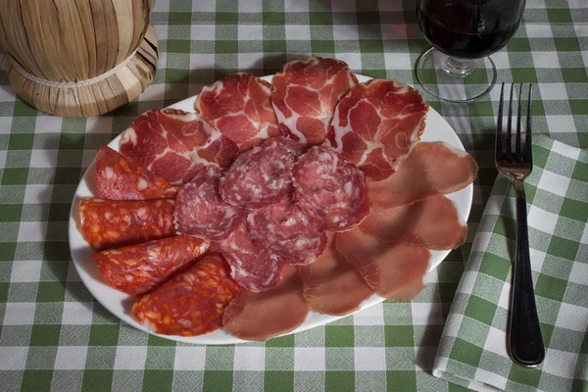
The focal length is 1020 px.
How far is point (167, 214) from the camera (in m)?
0.708
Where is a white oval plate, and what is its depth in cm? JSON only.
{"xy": [220, 336], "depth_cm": 66.7}
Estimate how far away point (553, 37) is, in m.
0.861
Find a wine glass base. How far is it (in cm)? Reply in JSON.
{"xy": [455, 81], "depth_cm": 83.6}
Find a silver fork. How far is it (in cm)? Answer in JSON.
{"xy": [521, 268], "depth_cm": 70.3}
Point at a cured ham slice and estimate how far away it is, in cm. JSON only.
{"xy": [175, 144], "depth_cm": 74.2}
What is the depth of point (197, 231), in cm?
69.9
